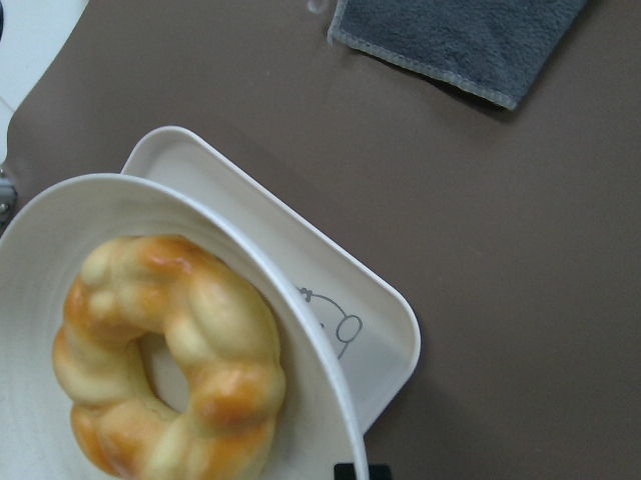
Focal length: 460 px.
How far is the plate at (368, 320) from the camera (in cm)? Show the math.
True size ≈ 22.5 cm
Opposite edges: (163, 127), (401, 385)
Size in the image = √((401 - 163)² + (385 - 127)²) = 351 px
Depth = focal length × true size / size in the image = 460 × 22.5 / 351 = 29.5 cm
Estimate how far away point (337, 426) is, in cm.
16.0
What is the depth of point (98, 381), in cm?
18.5
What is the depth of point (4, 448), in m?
0.21
